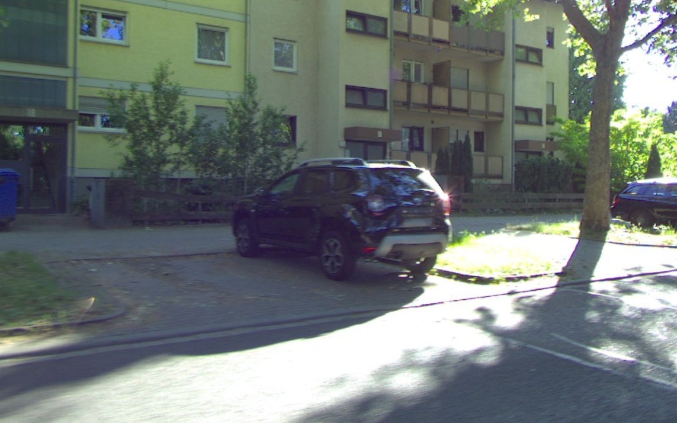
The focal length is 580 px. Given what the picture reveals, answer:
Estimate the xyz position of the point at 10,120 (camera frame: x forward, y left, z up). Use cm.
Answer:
(1623, 975, 257)

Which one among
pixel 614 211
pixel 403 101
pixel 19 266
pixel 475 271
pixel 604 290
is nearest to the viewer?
pixel 19 266

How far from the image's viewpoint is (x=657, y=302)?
292 inches

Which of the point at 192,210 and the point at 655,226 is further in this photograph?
the point at 655,226

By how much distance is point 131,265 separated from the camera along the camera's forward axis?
8.48 m

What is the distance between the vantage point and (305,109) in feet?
73.5

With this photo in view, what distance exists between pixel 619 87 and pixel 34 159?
165ft

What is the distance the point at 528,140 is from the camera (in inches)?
1077

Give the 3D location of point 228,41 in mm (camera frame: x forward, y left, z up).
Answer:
(20272, 3949, 5843)

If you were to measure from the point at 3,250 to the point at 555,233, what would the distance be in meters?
11.9

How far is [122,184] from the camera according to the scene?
13488 millimetres

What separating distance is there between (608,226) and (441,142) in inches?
441

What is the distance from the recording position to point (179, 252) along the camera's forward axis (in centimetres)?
996

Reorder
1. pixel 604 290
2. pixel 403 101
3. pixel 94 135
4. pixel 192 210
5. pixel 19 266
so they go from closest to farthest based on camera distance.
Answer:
pixel 19 266 → pixel 604 290 → pixel 192 210 → pixel 94 135 → pixel 403 101

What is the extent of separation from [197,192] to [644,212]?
13.0 meters

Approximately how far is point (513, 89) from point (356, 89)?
9.23 m

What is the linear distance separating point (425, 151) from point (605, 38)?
1050cm

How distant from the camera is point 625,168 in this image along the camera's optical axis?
32035 millimetres

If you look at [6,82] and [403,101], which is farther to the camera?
[403,101]

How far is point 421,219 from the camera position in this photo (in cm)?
831

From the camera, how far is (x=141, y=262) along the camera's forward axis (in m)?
8.78

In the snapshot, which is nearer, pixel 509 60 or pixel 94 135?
pixel 94 135

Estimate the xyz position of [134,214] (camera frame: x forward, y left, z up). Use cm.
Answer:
(1367, 493, -7)
